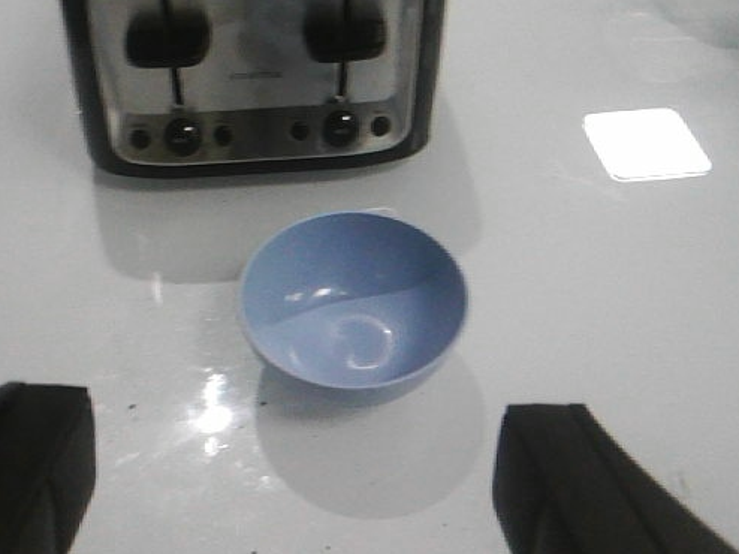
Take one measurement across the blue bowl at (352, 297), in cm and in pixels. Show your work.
True span ≈ 13.1 cm
Opposite edges: (241, 303), (465, 303)
Span in the image = 465 - 241 = 224 px
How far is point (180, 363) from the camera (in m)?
0.460
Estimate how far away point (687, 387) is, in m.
0.443
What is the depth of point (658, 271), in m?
0.504
